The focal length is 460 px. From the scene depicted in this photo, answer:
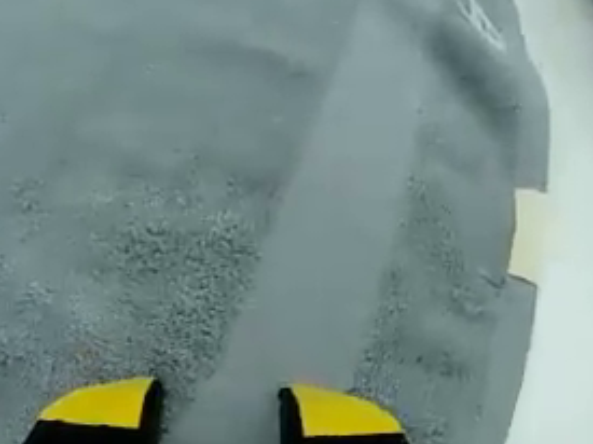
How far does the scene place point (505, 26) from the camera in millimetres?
222

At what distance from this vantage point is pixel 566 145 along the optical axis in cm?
19.3

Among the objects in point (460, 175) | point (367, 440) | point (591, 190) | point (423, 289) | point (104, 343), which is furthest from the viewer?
point (591, 190)

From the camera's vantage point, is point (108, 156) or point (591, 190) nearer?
point (108, 156)

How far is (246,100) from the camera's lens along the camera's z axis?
0.164 m

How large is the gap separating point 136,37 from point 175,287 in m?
0.118

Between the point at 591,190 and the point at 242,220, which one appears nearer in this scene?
the point at 242,220

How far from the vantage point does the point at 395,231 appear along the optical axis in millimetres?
147

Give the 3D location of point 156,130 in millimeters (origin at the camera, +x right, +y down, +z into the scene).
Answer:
(-50, -32, 155)

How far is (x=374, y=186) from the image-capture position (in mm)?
153

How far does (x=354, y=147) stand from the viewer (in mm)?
160

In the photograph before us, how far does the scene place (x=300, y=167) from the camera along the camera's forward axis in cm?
15.3

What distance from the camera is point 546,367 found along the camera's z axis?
0.142m

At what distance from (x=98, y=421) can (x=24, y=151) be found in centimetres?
11.0

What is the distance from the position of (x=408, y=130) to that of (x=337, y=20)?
71 mm

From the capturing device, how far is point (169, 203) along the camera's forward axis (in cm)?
13.9

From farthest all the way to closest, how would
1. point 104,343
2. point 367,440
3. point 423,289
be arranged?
point 423,289 → point 104,343 → point 367,440

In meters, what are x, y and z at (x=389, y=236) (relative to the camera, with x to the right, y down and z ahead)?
(0.030, 0.005, 0.146)

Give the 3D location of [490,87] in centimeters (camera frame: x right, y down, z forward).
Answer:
(8.9, -5.7, 18.6)

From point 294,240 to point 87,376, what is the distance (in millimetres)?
73

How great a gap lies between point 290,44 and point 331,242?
94 millimetres

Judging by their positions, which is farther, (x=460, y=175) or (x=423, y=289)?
(x=460, y=175)

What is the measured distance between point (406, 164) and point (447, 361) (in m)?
0.069
